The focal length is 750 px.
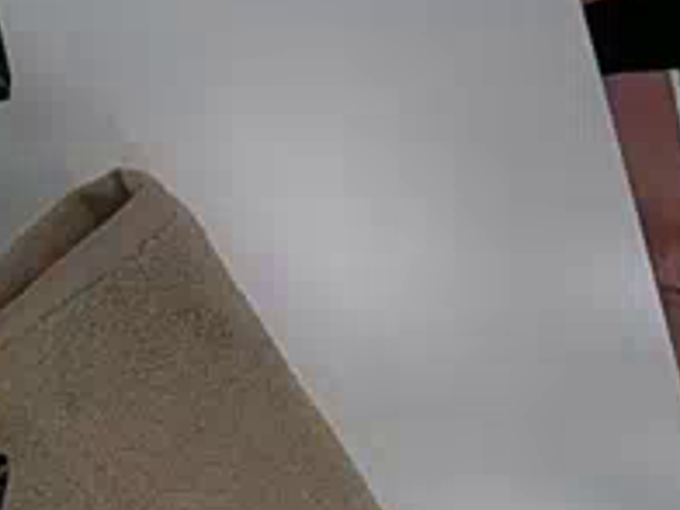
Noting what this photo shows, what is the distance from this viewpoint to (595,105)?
55.7 cm

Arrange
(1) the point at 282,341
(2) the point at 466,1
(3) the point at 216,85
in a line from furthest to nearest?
(2) the point at 466,1 → (1) the point at 282,341 → (3) the point at 216,85

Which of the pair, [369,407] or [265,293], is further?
[369,407]

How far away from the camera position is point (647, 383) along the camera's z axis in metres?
0.676

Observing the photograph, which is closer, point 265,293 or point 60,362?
point 60,362

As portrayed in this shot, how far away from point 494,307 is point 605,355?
18.7 cm

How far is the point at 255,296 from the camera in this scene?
30.7cm

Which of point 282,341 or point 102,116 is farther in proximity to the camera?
point 282,341

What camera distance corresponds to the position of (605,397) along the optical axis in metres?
0.602

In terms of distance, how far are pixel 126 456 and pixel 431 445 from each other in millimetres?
200

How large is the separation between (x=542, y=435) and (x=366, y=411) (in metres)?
0.206

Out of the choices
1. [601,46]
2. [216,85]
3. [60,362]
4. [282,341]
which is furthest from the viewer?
[601,46]

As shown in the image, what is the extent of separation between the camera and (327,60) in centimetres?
33.4

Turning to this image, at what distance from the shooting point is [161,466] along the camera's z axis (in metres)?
0.271

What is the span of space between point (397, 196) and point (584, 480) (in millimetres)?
330

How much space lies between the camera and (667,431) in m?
0.728

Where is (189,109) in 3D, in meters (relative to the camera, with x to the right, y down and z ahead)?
(-0.056, -0.054, 0.277)

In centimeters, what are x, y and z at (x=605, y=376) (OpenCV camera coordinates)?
(20.9, 9.6, 60.0)

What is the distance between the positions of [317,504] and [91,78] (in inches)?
8.20

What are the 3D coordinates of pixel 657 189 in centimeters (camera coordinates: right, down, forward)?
(129.1, -26.7, 313.5)

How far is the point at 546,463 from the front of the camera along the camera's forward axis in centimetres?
52.7

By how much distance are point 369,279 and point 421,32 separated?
130mm

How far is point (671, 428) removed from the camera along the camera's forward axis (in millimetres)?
740
